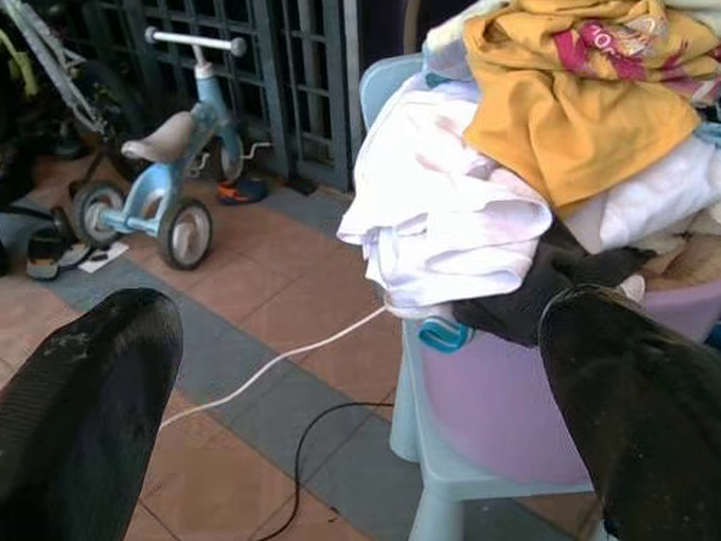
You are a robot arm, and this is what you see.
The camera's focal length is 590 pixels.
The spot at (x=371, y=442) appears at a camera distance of 40.7 in.
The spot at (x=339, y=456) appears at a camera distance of 40.0 in.
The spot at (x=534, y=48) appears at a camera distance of 17.5 in.
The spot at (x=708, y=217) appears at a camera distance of 17.0 in.
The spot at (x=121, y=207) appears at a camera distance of 58.9 in.
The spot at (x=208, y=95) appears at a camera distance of 60.6 in.
